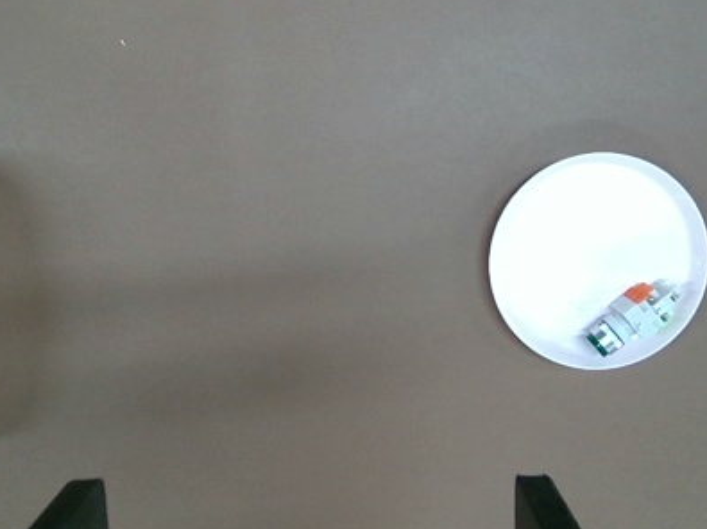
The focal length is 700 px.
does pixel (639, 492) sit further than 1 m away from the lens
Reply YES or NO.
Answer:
NO
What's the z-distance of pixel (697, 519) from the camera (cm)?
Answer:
~63.1 cm
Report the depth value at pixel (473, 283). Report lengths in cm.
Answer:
~60.5 cm
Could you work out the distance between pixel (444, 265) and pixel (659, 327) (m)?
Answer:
~0.185 m
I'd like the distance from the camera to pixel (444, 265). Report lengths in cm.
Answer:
~60.4 cm
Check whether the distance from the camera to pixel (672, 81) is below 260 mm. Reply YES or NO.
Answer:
NO
